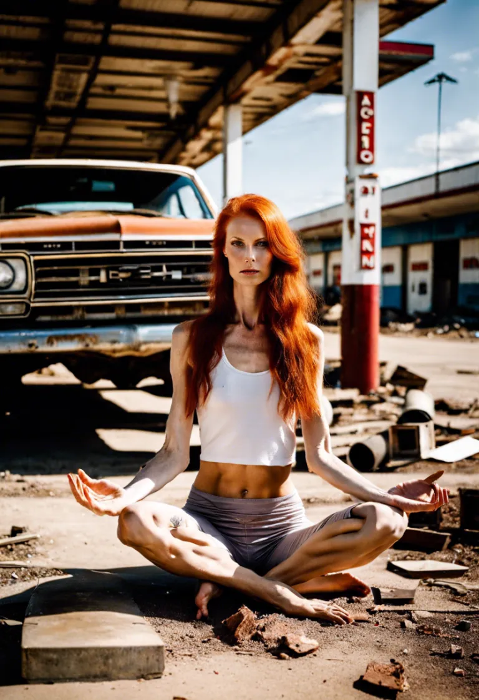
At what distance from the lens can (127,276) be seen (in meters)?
5.49

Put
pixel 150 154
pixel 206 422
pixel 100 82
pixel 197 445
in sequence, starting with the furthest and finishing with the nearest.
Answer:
1. pixel 150 154
2. pixel 100 82
3. pixel 197 445
4. pixel 206 422

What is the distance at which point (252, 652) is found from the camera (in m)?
2.51

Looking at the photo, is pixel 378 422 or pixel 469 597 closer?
pixel 469 597

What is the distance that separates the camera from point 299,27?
885 cm

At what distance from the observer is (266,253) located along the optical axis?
2.98 metres

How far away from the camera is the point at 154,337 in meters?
5.36

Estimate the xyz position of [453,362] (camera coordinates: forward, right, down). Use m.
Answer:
(12.98, 3.70, 0.22)

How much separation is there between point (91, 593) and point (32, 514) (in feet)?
5.40

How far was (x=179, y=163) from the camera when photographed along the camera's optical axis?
16.9 meters

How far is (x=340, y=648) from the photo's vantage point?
255 cm

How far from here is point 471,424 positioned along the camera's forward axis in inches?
265

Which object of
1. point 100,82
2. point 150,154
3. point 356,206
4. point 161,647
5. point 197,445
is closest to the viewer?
point 161,647

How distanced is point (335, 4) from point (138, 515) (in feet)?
23.3

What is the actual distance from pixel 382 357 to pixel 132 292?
9270 mm

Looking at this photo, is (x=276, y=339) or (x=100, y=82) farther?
(x=100, y=82)

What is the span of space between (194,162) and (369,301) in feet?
33.5

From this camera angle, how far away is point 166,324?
18.0 feet

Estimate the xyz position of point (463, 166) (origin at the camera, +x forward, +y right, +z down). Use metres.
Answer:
(22.77, 6.80, -5.57)

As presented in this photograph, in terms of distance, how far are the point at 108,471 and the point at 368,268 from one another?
3984mm

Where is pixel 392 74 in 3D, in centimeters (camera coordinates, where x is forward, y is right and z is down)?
(1160, 237, -426)

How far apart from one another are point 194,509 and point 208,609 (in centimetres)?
39

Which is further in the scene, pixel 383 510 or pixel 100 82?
pixel 100 82
